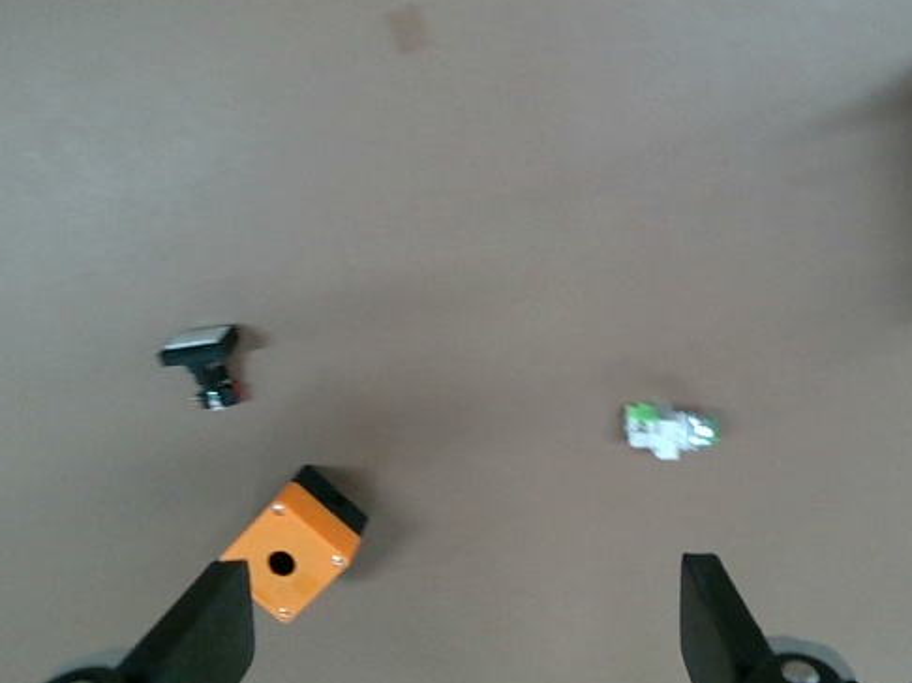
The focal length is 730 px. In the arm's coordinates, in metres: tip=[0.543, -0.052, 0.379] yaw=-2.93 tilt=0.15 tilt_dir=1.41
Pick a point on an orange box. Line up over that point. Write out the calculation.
Orange box: at (299, 545)
Spot straight below the gripper: (531, 262)
Offset right in the image ≈ -0.171 m
Offset up in the image ≈ -0.198 m
Image right, in the arm's axes = (cos(yaw), sin(yaw)) = (cos(-2.93), sin(-2.93)) = (-0.978, -0.210)
Image up, in the arm's axes = (-sin(yaw), cos(yaw)) = (0.210, -0.978)
Move = offset right * image right + offset up * image up = -0.171 * (-0.978, -0.210) + (-0.198) * (0.210, -0.978) = (0.126, 0.230) m
New position = tip + move = (0.543, -0.052) + (0.126, 0.230) = (0.669, 0.178) m
Distance to move = sqrt(0.126^2 + 0.230^2) = 0.262 m
Lined up before the move (within 0.02 m)? 0.262 >= 0.02, so no
